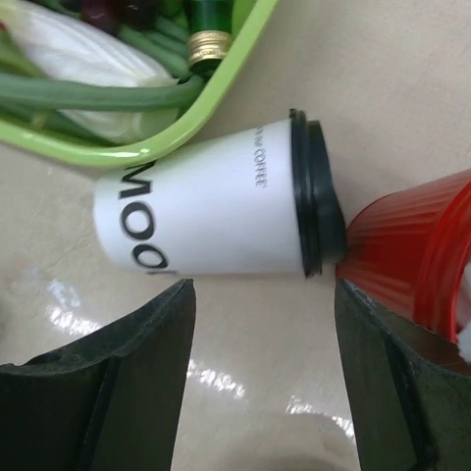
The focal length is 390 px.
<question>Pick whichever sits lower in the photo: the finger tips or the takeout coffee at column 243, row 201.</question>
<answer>The finger tips.</answer>
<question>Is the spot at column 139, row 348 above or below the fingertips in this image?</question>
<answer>Below.</answer>
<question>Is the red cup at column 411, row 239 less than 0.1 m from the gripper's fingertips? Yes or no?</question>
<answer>yes</answer>
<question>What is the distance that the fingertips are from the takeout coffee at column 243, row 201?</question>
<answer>0.045 m.</answer>
